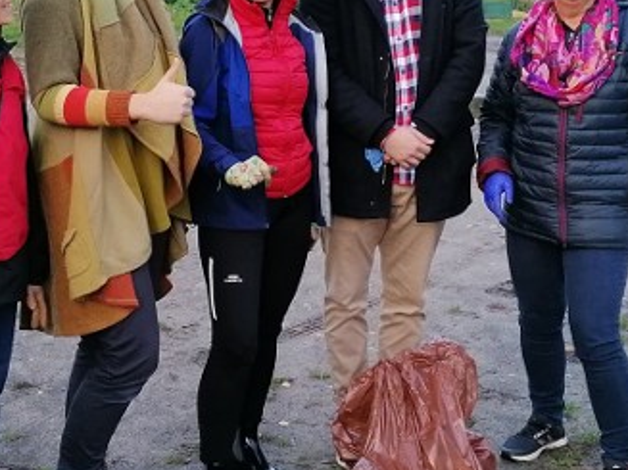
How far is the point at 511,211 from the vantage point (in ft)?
12.3

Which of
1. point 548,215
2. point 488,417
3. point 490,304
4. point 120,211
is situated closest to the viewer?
point 120,211

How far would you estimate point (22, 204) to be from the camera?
2.96m

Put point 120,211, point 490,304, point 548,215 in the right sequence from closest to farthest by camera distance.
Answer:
1. point 120,211
2. point 548,215
3. point 490,304

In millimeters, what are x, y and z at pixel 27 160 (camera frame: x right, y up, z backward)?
(-752, 197, -2969)

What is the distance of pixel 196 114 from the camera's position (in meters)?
3.26

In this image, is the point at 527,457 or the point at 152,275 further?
the point at 527,457

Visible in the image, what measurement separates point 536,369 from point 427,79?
109 centimetres

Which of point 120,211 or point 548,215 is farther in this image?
point 548,215

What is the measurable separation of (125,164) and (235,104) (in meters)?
0.38

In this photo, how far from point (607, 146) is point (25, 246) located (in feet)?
5.79

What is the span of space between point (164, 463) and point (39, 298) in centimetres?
104

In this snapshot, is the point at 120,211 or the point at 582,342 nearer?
the point at 120,211

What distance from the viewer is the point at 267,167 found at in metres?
3.20

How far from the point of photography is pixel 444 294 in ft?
19.4

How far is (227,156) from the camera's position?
3198 millimetres

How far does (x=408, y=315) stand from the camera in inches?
153

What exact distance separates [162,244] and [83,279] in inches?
16.0

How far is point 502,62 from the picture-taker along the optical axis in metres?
3.73

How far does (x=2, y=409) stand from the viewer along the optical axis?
4.33 m

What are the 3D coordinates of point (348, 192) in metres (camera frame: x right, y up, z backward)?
(0.11, 0.14, -3.72)

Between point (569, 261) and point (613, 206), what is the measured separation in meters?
0.23

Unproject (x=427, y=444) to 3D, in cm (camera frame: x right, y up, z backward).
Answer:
(34, -63, -349)
